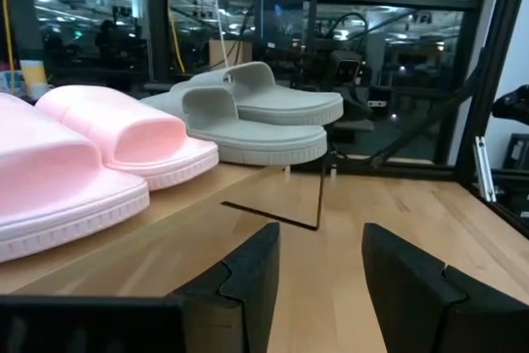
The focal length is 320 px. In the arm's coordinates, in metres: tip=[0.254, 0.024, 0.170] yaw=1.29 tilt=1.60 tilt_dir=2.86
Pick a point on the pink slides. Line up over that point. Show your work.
Pink slides: at (72, 162)
Where the gripper would land: below the image
Offset right in the image ≈ -0.133 m
Offset up in the image ≈ 0.074 m
Image right, in the arm's axes = (cos(yaw), sin(yaw)) = (cos(1.29), sin(1.29)) = (0.277, 0.961)
Image up, in the arm's axes = (-sin(yaw), cos(yaw)) = (-0.961, 0.277)
Move = offset right · image right + offset up · image up = -0.133 · (0.277, 0.961) + 0.074 · (-0.961, 0.277) = (-0.108, -0.107) m
New position = tip + move = (0.254, 0.024) + (-0.108, -0.107) = (0.146, -0.083) m
Distance to move = √((-0.108)² + (-0.107)²) = 0.152 m
Lined up before the move (within 0.02 m)? 0.152 ≥ 0.02, so no
